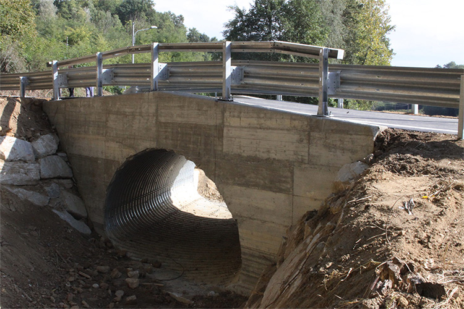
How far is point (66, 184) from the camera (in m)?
9.242
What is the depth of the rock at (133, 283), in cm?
723.0
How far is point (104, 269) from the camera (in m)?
7.658
